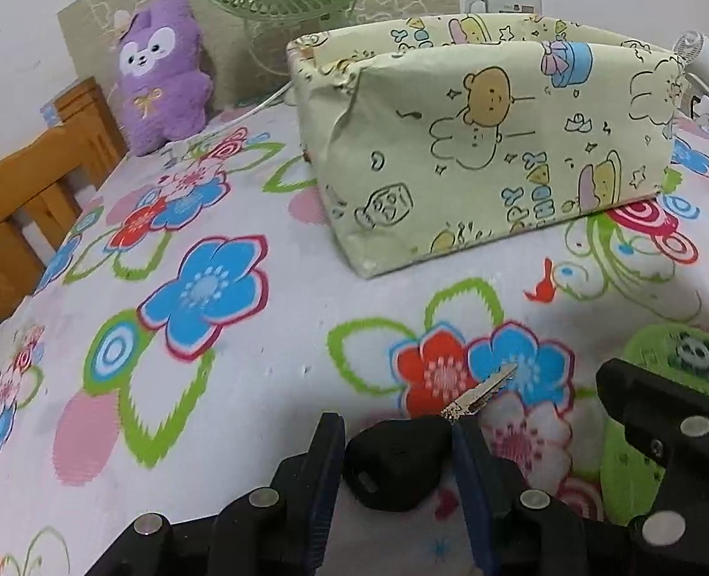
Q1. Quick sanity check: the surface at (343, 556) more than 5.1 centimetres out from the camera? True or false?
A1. True

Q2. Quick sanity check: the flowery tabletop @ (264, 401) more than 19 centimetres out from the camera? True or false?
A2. False

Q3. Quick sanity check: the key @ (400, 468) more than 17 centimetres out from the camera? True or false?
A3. False

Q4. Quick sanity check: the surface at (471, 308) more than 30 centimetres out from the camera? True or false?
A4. False

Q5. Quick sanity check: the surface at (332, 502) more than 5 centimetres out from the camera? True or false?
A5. True

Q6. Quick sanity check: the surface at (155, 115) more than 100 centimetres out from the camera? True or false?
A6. False

